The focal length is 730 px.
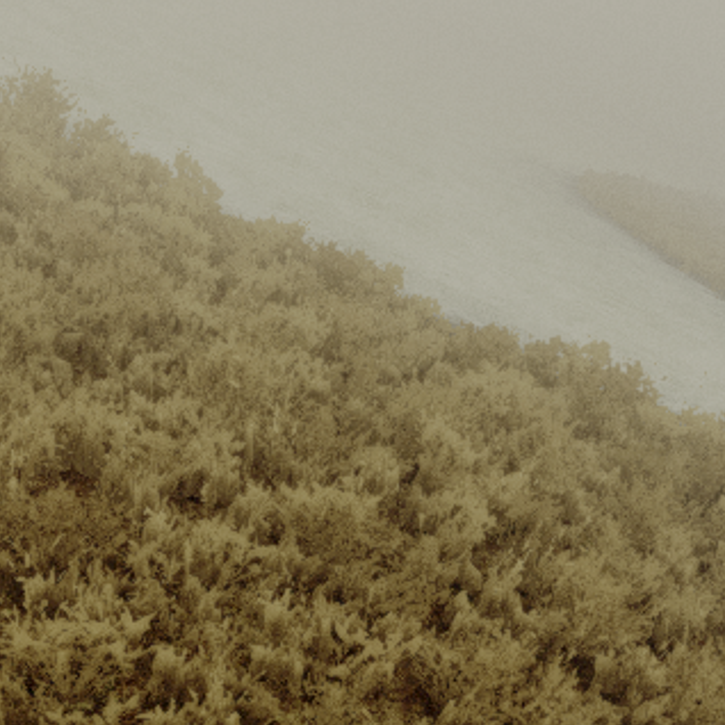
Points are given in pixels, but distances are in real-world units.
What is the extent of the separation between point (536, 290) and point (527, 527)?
8.38 meters

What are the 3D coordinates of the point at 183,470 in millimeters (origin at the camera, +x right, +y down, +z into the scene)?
(-1109, 711, 4848)

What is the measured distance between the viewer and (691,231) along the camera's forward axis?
2486cm

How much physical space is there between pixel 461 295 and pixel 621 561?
6800 mm

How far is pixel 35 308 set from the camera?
5.59 metres

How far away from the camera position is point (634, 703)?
4.38 m

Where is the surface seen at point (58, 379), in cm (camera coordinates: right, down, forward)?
(-215, 15, 568)

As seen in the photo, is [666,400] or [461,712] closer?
[461,712]

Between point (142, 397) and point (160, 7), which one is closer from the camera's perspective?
point (142, 397)

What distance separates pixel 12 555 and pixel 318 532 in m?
1.69

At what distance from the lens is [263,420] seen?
5.85 meters

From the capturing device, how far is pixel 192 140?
14410 mm

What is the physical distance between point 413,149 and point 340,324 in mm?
15511

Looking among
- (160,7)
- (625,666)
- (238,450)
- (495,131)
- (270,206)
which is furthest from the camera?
(495,131)

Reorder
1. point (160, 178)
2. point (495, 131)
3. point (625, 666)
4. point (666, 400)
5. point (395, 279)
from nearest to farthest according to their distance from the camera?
point (625, 666), point (395, 279), point (160, 178), point (666, 400), point (495, 131)

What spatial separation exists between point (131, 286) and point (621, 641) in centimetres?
484

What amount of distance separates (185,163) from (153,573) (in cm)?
715

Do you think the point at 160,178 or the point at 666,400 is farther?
the point at 666,400

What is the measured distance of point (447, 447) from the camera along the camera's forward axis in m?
5.86

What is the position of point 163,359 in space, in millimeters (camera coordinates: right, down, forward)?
(-1568, -1, 6259)

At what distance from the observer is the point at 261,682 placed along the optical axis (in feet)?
12.9

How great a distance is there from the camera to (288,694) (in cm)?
401
